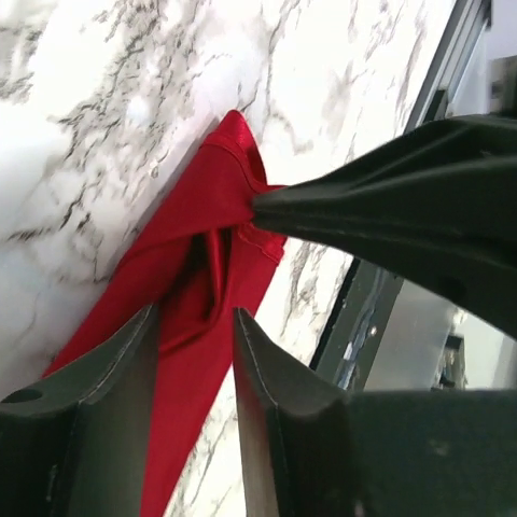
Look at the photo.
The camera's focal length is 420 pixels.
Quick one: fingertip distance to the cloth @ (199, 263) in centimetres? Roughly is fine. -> 3
